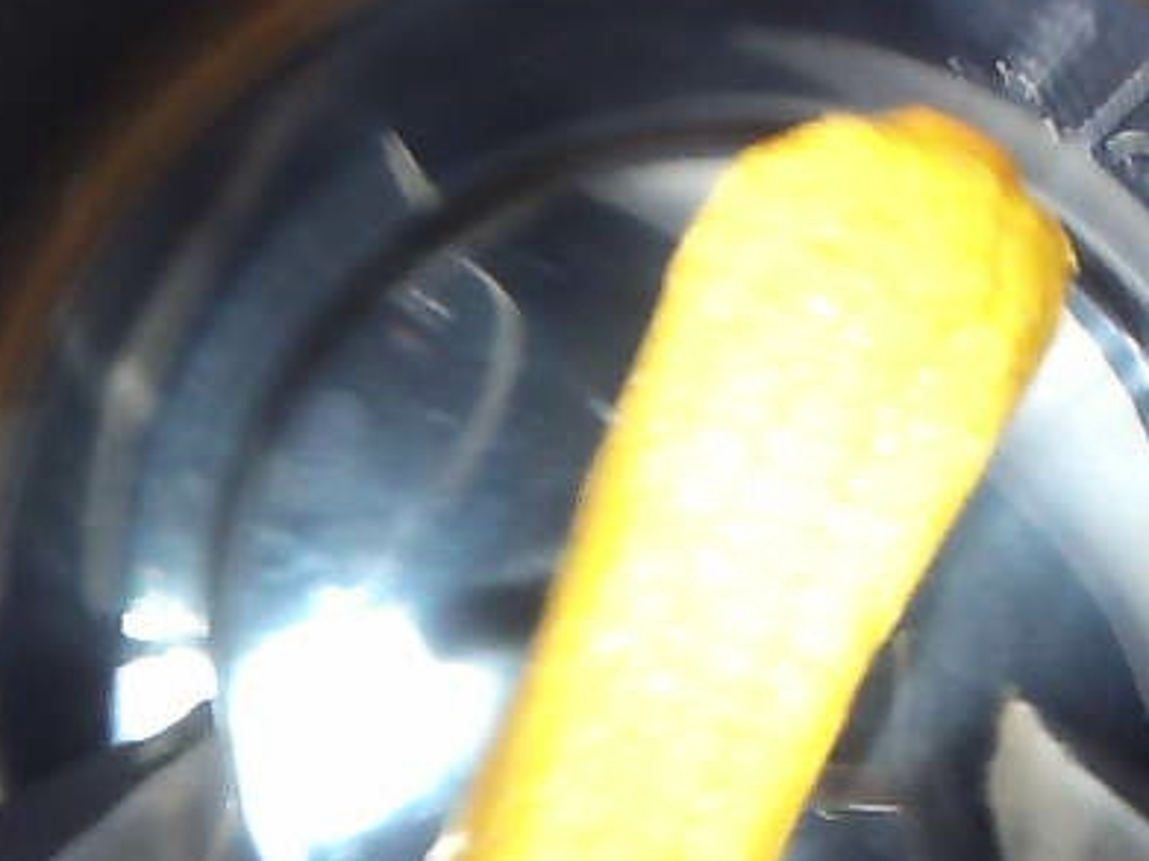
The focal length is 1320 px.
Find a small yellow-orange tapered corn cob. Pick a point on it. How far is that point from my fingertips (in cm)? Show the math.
Where the fingertips would meet: pixel (613, 730), depth ≈ 13.4 cm
Small yellow-orange tapered corn cob: pixel (753, 627), depth ≈ 12.1 cm
Forward = object depth - fingertip depth = 12.1 - 13.4 = -1.3 cm
Right of the fingertips ≈ 1.3 cm
Down from the fingertips ≈ -1.2 cm
Distance = √(forward² + right² + down²) = √((-1.3)² + 1.3² + (-1.2)²) = 2.2 cm
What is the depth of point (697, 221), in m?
0.13
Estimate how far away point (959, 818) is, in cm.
17.4
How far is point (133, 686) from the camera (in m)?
0.17
